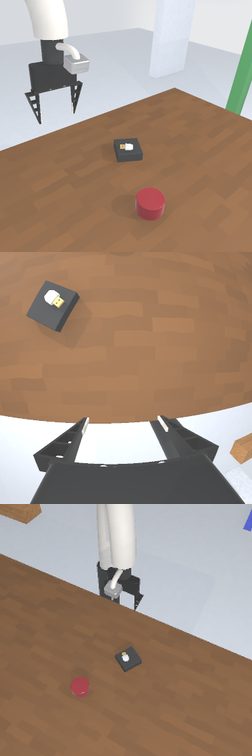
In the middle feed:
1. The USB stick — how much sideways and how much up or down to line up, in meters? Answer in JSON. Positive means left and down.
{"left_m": 0.091, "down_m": -0.150}
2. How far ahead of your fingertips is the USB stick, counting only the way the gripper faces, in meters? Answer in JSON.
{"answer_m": 0.024}
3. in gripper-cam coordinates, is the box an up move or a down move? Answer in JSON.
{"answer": "up"}
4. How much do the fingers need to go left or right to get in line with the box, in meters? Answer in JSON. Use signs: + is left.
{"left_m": 0.096}
